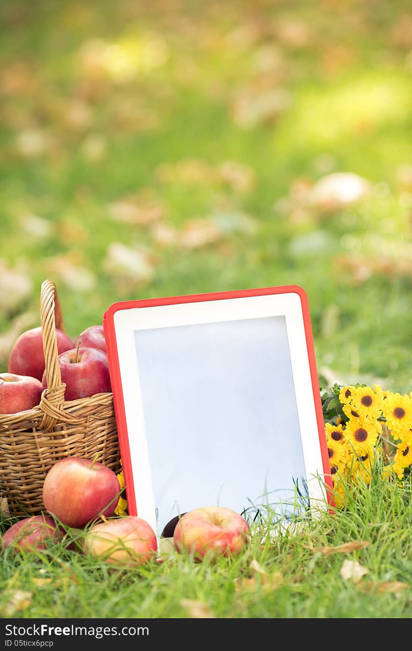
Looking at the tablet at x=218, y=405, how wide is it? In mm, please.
roughly 196 mm

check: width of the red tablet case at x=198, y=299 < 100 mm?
no

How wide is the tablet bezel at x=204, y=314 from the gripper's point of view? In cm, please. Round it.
roughly 19 cm

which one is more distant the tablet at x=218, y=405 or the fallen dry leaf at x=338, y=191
the fallen dry leaf

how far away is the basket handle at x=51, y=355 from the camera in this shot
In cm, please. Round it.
roughly 88 cm

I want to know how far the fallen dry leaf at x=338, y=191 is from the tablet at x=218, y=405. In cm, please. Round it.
roughly 88 cm

